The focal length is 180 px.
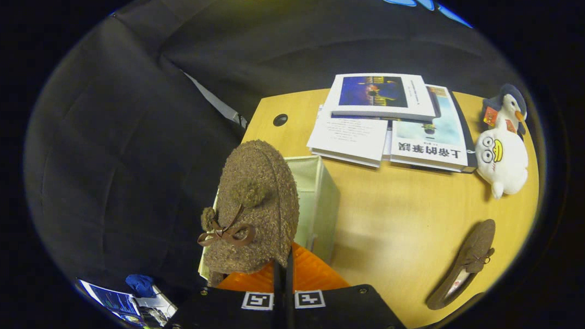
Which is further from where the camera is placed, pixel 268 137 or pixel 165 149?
pixel 165 149

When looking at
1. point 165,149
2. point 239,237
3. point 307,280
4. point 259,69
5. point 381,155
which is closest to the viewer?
point 307,280

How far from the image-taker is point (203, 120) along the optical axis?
0.826 meters

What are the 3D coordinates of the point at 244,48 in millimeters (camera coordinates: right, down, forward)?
(-168, -498, 507)

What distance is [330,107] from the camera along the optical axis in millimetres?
396

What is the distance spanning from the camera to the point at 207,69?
642 millimetres

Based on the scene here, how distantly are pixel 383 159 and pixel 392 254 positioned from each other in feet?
0.814

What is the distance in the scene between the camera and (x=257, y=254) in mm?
98

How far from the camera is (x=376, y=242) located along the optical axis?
30.5cm

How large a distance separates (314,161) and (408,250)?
285 mm

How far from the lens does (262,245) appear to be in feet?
0.338

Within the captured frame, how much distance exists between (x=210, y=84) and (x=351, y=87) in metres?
0.699

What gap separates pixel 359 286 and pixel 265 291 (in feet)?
0.159

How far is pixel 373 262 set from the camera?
11.16 inches

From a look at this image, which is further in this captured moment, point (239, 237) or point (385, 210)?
point (385, 210)

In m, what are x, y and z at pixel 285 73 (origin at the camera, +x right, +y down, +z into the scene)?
(-0.021, -0.398, 0.598)

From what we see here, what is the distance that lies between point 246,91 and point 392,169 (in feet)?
2.327

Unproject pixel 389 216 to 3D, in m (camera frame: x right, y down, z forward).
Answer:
(0.206, 0.121, 0.320)

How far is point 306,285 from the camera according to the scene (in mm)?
74

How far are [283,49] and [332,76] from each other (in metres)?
0.202

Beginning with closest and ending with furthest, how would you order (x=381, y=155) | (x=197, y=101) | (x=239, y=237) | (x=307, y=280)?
(x=307, y=280) < (x=239, y=237) < (x=381, y=155) < (x=197, y=101)

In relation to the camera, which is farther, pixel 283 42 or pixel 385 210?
pixel 283 42

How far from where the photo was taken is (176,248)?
2.315 ft
